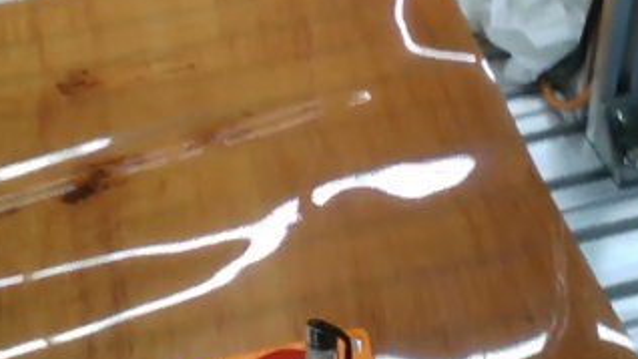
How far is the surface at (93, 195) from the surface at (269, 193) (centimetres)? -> My estimate is 10.9 centimetres.
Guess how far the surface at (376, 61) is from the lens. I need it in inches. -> I'd say 23.9 inches.
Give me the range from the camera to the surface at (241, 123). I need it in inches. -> 22.9 inches from the camera.
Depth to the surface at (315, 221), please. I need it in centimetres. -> That's 52.0 centimetres.
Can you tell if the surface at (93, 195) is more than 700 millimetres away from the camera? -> no
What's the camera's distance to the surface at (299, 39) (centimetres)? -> I'd estimate 63.2 centimetres.
